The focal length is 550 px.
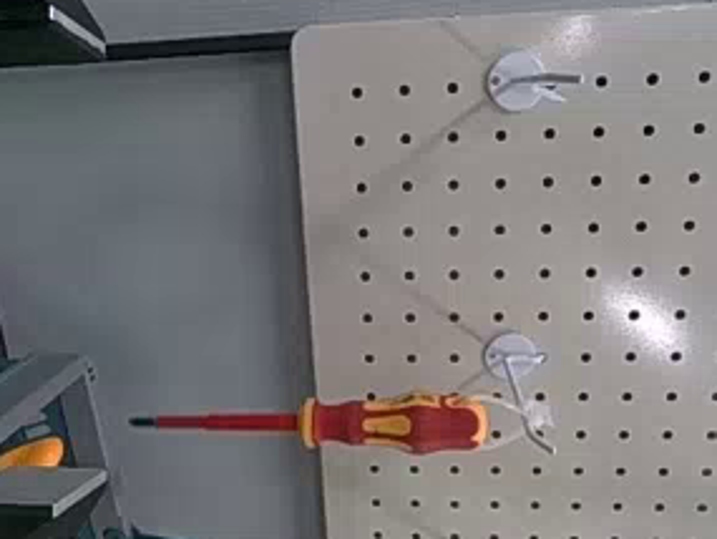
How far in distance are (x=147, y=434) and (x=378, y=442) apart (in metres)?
0.237

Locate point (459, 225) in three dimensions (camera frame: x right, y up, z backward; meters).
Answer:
(0.064, 0.028, -0.343)

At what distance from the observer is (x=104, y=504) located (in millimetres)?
328

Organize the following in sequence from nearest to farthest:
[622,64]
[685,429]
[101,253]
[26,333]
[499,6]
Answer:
[622,64] → [499,6] → [685,429] → [101,253] → [26,333]

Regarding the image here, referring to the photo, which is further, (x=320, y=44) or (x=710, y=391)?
(x=710, y=391)

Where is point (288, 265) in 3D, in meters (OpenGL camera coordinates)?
(-0.050, 0.003, -0.394)

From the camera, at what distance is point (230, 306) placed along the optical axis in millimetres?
408

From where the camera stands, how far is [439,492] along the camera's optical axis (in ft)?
1.297

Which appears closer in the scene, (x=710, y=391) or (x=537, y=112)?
(x=537, y=112)

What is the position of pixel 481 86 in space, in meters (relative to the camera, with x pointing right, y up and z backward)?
(0.073, 0.108, -0.319)

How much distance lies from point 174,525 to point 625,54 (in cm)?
48.4

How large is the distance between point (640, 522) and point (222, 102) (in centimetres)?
41.6

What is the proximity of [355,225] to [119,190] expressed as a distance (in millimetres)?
176

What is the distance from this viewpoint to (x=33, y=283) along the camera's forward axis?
1.377 ft

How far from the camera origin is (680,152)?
1.037ft

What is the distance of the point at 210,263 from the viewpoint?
1.312ft

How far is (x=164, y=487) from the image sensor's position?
0.454m

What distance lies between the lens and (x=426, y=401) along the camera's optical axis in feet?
0.954

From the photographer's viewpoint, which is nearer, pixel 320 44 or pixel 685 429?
pixel 320 44

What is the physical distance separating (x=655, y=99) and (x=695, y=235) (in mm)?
87

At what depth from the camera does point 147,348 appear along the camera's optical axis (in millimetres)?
424

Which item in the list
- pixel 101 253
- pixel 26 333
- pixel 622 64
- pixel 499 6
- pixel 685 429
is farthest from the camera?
pixel 26 333

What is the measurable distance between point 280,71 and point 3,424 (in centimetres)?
25.2
